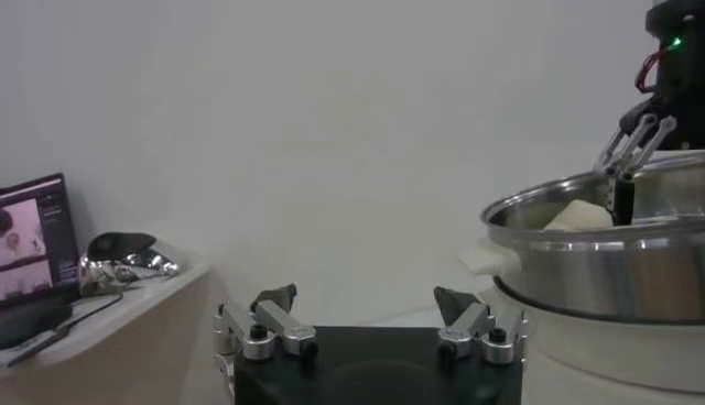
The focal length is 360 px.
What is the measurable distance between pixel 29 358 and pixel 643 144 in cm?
64.5

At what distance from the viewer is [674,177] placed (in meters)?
0.432

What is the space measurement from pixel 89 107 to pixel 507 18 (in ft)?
2.718

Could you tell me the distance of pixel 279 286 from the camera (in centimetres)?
74.6

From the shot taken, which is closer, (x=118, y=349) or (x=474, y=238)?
(x=474, y=238)

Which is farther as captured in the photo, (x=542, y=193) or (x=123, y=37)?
(x=123, y=37)

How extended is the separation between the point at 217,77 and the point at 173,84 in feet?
0.298

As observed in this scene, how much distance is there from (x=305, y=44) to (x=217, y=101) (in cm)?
20.4

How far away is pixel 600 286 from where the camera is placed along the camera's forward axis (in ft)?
0.905

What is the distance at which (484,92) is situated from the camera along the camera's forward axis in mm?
670

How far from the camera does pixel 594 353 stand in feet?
0.982

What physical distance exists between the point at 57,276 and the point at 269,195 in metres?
0.465

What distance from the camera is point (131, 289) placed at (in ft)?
2.078

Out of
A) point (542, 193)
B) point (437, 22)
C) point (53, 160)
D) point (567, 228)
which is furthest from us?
point (53, 160)

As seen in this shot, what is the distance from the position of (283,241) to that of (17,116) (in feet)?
2.002

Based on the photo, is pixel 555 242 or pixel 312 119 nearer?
pixel 555 242

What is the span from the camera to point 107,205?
29.64 inches

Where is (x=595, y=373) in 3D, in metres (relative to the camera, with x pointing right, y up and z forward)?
(0.207, -0.145, 0.307)

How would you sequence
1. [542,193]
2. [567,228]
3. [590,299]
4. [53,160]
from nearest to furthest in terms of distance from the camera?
[590,299] < [567,228] < [542,193] < [53,160]

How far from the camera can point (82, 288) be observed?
679mm

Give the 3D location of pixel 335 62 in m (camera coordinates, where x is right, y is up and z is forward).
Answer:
(-0.035, 0.266, 0.680)

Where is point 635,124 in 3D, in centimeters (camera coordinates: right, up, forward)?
(21.9, 6.2, 28.0)

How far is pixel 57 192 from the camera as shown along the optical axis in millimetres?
717
